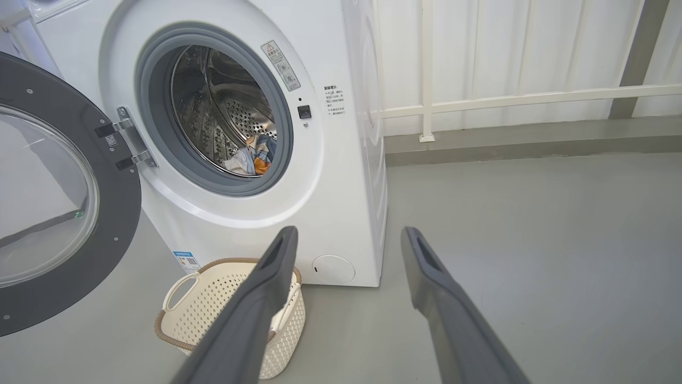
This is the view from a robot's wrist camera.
Question: Compared to the point at column 183, row 21, how much farther from the lens is the point at column 232, row 184 (centimeters)? Just the number.
Answer: 18.5

Question: I need to know: is the point at column 171, row 85 nearer the camera than the point at column 123, row 342 is? Return a boolean.
Answer: True

Question: How far is it from the point at column 183, row 21 over to the point at column 142, row 352 (centimeters)? Just the number.
Answer: 70.7

Question: What's the distance from my viewpoint to the point at column 142, row 352 (centimeters)? Just the number.
Answer: 59.5

Question: The point at column 123, row 342 to the point at column 499, row 32, how far (centimeters)? Just the number.
Answer: 158.5

Question: Please report the distance between the lens and the point at column 397, row 25. [centimeters] Just the number.
Answer: 105.4

